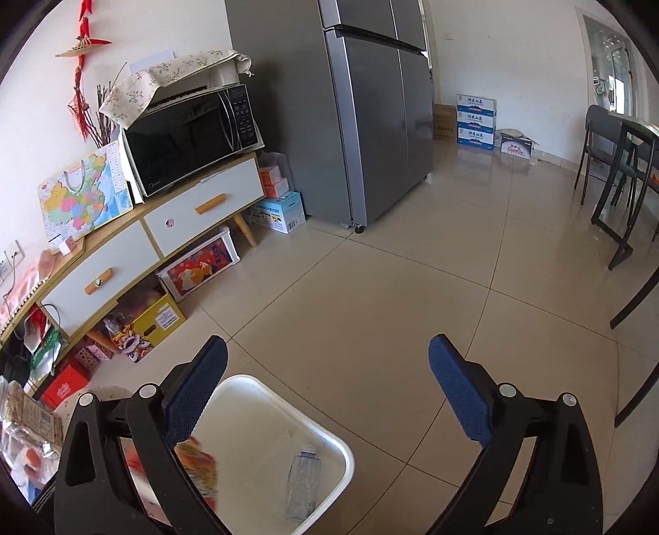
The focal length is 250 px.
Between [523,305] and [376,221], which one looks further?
[376,221]

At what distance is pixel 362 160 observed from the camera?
841 millimetres

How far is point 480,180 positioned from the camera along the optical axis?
4.557 feet

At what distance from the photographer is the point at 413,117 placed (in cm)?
105.2

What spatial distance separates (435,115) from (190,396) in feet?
9.590

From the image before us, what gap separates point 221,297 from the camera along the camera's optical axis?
0.873 meters

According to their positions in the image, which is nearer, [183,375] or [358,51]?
[183,375]

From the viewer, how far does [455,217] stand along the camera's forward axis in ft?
3.495

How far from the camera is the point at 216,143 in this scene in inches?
28.48

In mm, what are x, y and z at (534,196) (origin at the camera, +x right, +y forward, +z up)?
(1317, 1189, 468)

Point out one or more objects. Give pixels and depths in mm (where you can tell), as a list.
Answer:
- bin (330, 435): 254 mm
- blurred red cup (197, 465)
- clear plastic bottle (302, 481)

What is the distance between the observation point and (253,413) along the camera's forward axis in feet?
1.204

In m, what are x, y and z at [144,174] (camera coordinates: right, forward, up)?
(-0.548, 0.566, 0.280)

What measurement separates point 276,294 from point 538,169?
2.400 metres

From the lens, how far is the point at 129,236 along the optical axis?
0.623 meters

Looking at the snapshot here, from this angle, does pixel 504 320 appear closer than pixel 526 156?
Yes

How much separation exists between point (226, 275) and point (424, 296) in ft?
2.449

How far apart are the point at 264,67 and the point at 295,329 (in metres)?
1.018
